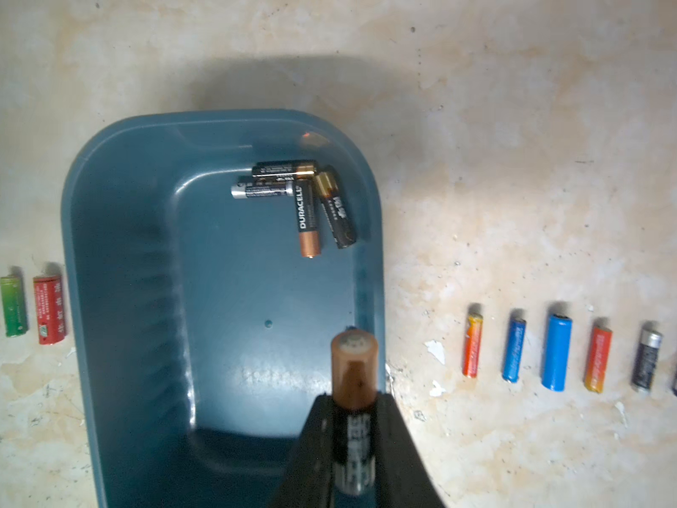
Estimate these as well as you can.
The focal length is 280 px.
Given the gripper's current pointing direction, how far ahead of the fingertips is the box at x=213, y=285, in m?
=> 0.114 metres
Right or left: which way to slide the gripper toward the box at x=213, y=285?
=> Left
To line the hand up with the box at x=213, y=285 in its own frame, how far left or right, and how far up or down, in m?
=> 0.096 metres to the left / 0.029 metres down
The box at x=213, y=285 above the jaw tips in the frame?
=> Yes
